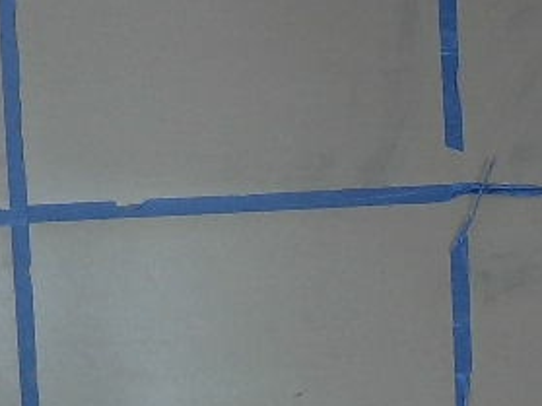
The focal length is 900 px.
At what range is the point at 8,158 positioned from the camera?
512 mm

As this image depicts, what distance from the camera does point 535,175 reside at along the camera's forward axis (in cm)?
49.0

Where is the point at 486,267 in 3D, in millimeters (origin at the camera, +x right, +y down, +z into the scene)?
(120, 36, 495)

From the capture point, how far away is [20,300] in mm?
515

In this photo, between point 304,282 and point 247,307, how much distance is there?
34mm

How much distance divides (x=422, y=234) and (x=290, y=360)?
0.102 metres

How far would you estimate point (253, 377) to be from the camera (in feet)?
1.664

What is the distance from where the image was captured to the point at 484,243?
49.4cm

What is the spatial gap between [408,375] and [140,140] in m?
0.198

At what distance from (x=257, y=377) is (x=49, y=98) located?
0.194 metres

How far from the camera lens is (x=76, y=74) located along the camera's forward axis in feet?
1.663

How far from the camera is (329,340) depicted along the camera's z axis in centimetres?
50.3

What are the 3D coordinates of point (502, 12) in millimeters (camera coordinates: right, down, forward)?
(127, -105, 488)

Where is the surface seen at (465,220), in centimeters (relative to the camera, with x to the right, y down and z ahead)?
(10.8, 1.0, 49.4)

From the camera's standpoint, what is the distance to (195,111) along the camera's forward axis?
503mm

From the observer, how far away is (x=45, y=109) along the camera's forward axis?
0.509m

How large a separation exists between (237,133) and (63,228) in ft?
0.364

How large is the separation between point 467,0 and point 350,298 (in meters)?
0.176
